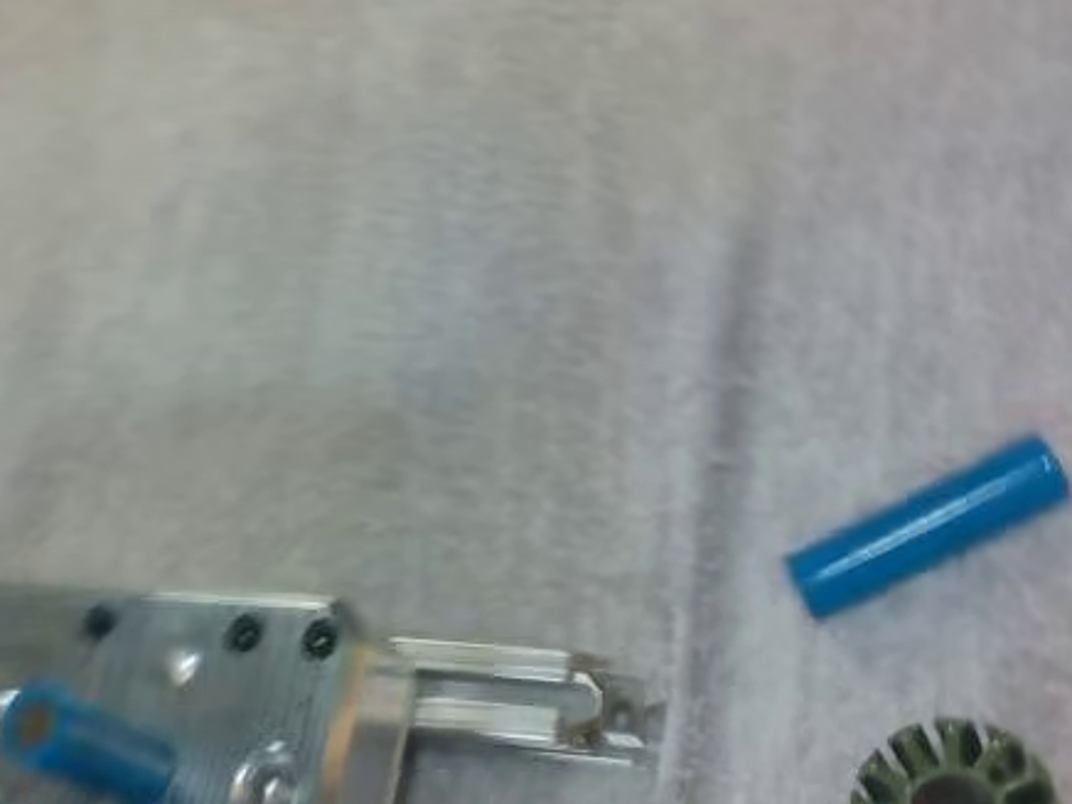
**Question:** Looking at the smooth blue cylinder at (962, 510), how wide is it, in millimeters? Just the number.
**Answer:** 18

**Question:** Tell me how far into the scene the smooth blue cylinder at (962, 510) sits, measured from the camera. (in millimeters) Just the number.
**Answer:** 357

